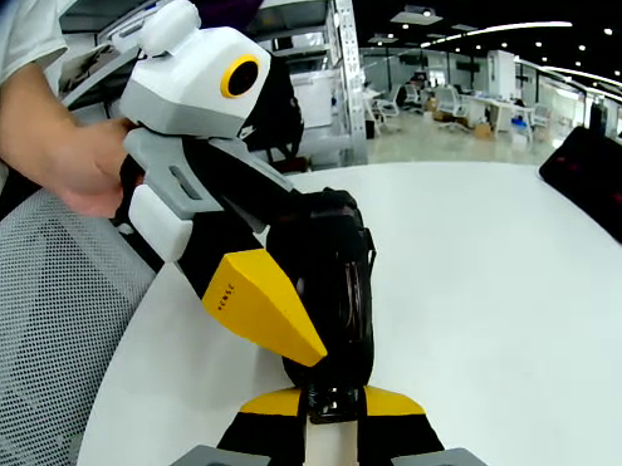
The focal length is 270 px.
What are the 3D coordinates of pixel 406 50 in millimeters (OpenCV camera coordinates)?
(1867, -3868, 4349)

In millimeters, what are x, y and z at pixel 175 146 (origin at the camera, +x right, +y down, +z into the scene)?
(-67, -43, 114)

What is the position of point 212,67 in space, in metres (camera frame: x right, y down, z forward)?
(-0.046, -0.076, 0.099)

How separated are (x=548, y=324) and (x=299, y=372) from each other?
17.5 centimetres

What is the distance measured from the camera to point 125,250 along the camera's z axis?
24.5 centimetres

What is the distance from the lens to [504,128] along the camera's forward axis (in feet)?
10.465

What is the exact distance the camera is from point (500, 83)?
3493 mm

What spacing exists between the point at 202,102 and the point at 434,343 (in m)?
0.186

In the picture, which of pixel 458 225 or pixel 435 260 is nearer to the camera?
pixel 435 260

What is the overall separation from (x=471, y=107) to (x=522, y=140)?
3.269 feet

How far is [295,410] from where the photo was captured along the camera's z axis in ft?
0.269

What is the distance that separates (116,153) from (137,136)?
2.9 cm

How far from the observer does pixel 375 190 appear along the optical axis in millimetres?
351

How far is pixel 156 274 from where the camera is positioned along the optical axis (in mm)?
272

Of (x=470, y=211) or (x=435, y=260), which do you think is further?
(x=470, y=211)

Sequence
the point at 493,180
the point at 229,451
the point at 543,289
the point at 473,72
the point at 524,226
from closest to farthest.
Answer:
the point at 229,451 → the point at 543,289 → the point at 524,226 → the point at 493,180 → the point at 473,72

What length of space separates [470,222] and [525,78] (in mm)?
5809

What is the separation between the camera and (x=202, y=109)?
112mm

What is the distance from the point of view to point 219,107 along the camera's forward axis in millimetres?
120

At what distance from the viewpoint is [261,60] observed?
12.0 centimetres

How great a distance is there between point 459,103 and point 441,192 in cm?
467.4

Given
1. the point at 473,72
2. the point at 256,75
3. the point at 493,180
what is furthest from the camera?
the point at 473,72

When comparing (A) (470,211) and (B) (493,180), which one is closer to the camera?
(A) (470,211)
